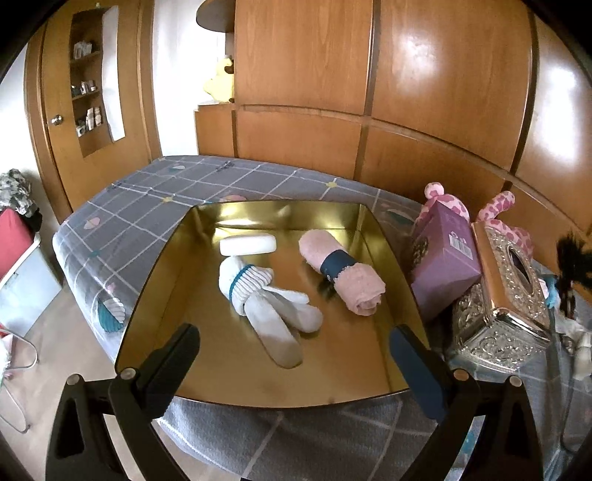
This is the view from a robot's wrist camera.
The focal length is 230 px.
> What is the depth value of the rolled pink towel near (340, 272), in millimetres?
240 millimetres or so.
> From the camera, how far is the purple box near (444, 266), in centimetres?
It's roughly 18.8 centimetres from the lens.
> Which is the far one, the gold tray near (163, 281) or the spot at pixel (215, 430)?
The gold tray near (163, 281), by depth.
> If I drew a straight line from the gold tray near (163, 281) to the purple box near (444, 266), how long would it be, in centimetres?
Approximately 30.7 centimetres.
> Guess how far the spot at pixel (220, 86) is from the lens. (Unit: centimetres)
54.6 centimetres or so.
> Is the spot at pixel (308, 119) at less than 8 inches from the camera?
No
